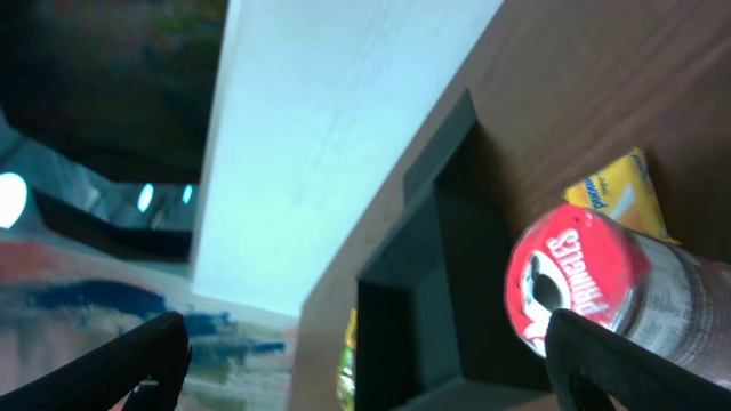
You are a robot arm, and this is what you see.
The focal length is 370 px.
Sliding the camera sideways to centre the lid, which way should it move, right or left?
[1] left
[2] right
2
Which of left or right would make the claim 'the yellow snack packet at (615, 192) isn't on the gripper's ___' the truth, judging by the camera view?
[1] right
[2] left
2
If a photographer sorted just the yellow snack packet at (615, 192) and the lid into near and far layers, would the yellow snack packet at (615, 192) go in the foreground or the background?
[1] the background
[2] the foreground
1
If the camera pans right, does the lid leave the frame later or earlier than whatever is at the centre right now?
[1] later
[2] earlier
1
